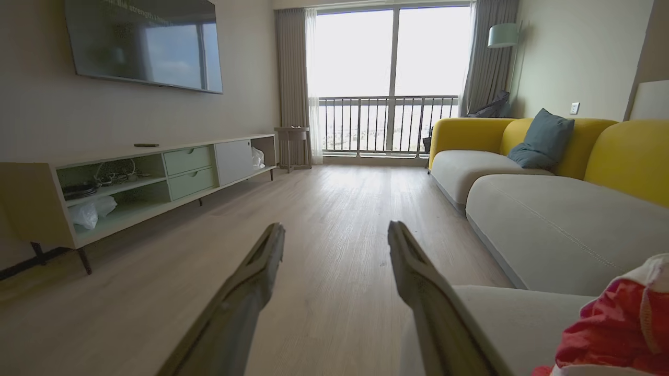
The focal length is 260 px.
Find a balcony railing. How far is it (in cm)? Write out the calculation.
Position in the image: (375, 124)
Endpoints: (388, 96), (389, 153)
Size in pixels = √((389 − 388)² + (153 − 96)²) = 57 px
Real size ≈ 75.4 cm
Distance from the camera = focal length × real size / size in pixels = 260 × 75.4 / 57 = 343.9 cm
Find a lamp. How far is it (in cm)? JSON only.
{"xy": [503, 37], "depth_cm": 272.1}
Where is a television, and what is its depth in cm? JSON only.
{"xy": [142, 40], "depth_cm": 152.7}
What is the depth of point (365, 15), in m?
3.185
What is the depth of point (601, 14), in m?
1.626
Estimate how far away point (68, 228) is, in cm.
100.7
